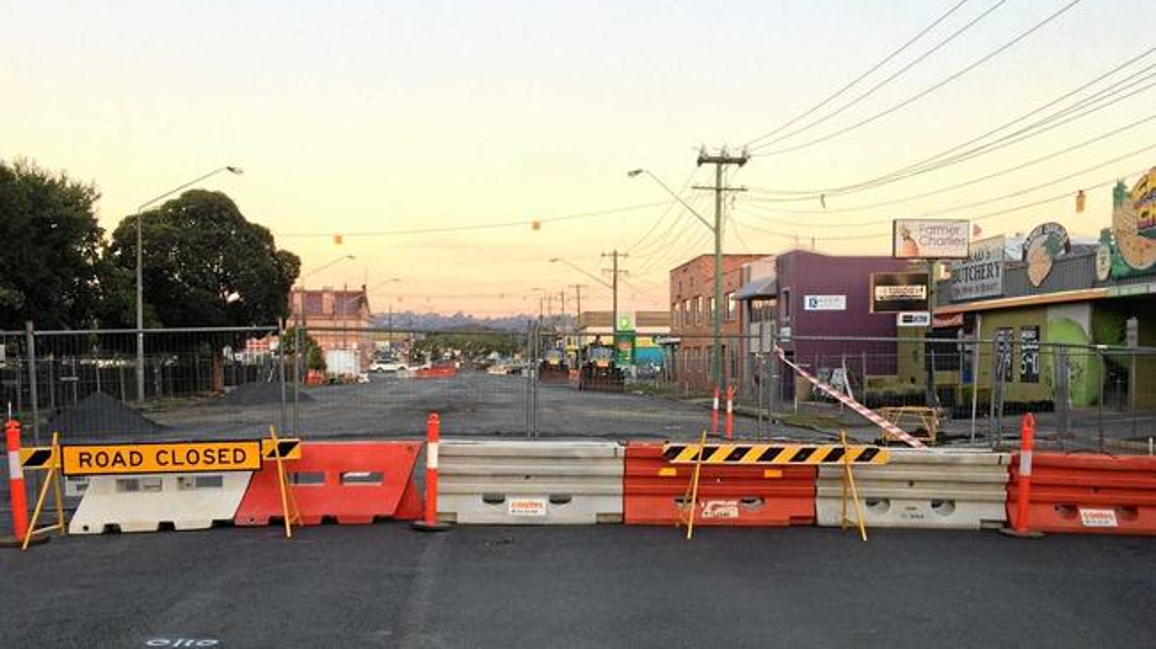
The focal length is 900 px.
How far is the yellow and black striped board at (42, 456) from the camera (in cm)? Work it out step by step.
Endpoints: (20, 458), (59, 457)
Real span: about 38.2 cm
Span in pixels = sqrt((59 - 20)^2 + (458 - 457)^2) = 39 px
Depth = focal length * real span / span in pixels = 900 * 38.2 / 39 = 881.5 cm
